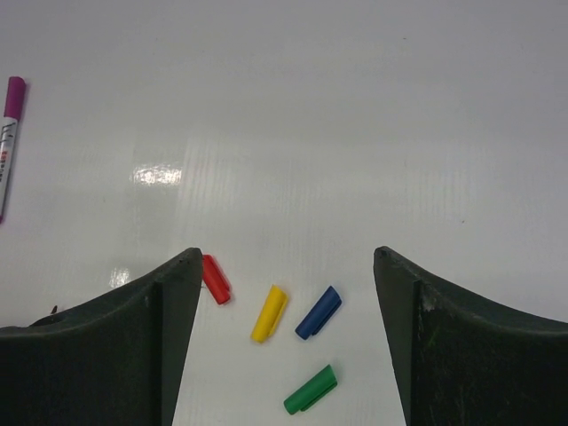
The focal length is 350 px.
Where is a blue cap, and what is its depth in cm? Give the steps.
Location: (328, 303)
Edge pixels: (301, 337), (336, 293)
Size in pixels = sqrt((336 - 301)**2 + (337 - 293)**2) = 56 px
Actual size ~ 4.0 cm
Distance = focal length * actual size / size in pixels = 350 * 4.0 / 56 = 25.0 cm
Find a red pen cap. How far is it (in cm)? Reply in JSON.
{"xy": [214, 277], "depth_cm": 26.5}
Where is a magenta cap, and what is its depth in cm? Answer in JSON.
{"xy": [16, 84], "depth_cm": 32.4}
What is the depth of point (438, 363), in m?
0.09
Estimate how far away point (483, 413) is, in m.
0.07
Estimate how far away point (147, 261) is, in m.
0.28
